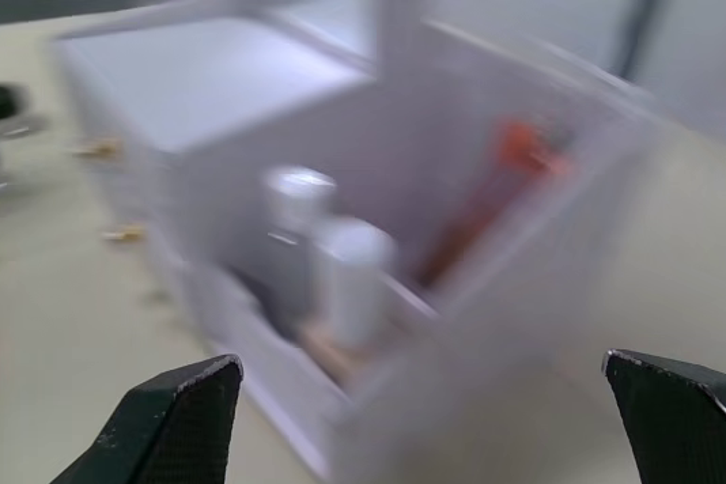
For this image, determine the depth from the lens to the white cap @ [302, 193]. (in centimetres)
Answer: 21.6
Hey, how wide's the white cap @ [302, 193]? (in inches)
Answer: 1.1
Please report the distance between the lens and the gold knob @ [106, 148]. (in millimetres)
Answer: 268
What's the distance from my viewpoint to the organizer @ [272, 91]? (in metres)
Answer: 0.258
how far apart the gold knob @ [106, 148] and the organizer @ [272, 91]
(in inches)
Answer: 3.6
